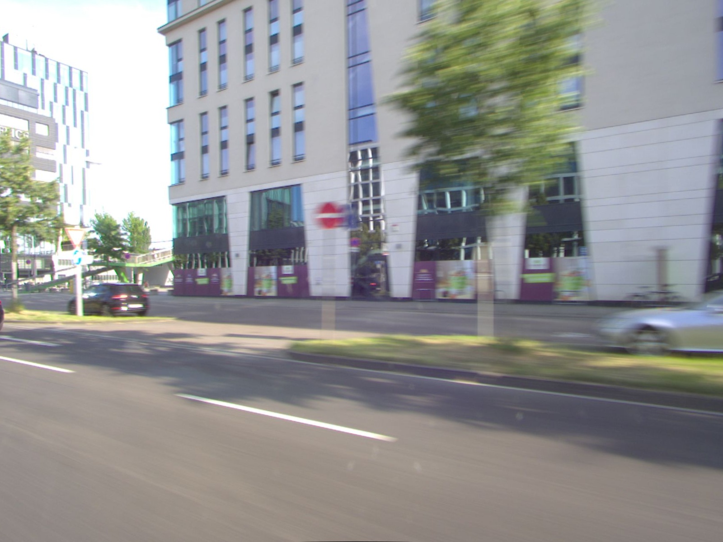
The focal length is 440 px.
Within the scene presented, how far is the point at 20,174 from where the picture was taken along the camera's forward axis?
18912 mm

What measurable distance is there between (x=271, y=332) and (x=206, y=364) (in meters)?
5.05

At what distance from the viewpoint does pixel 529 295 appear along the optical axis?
67.1 ft

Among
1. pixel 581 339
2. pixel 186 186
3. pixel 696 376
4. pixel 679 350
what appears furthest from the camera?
pixel 186 186

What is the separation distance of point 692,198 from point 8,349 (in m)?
22.3

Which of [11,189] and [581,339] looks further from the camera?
[11,189]

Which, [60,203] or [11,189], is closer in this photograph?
[11,189]

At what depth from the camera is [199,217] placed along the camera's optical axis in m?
32.3

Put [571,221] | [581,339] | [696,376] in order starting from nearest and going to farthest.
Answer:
[696,376] → [581,339] → [571,221]

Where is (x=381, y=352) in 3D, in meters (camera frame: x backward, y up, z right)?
(-8.39, -1.49, 0.37)

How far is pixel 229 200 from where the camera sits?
30.4 metres

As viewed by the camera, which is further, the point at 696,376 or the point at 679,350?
the point at 679,350

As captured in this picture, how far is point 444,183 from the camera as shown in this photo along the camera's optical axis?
872 cm

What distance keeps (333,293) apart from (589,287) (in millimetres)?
13231

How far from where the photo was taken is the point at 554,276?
783 inches

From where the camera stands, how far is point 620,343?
8.58m

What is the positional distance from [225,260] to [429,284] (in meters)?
15.3

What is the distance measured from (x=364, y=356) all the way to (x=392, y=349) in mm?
750

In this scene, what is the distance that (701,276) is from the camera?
17.1 metres

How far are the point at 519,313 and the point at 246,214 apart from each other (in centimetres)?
1930

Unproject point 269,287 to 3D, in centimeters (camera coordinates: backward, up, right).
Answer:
(-2871, -101, -600)

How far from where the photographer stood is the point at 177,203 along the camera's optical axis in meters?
33.4

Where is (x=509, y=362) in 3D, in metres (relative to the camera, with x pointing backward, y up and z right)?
(-7.37, -1.47, 2.46)
